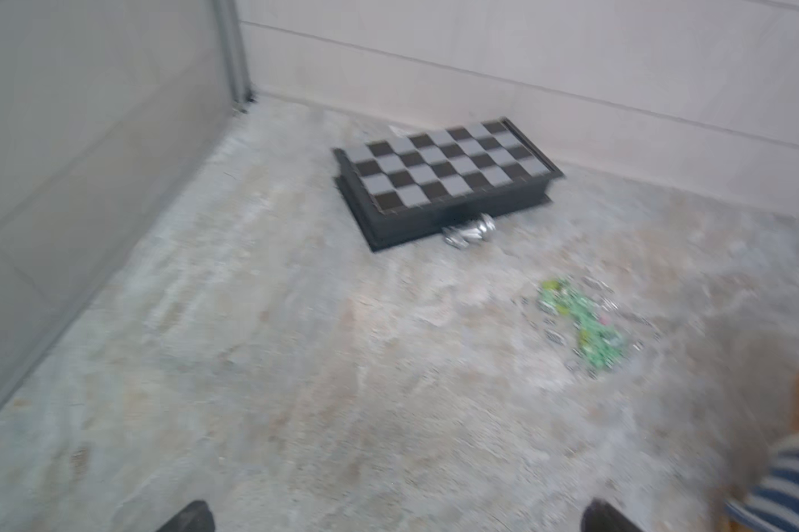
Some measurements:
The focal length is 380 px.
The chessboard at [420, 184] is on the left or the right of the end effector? Right.
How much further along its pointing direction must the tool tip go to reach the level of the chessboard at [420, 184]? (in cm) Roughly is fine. 37 cm.
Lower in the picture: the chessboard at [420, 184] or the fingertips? The fingertips.
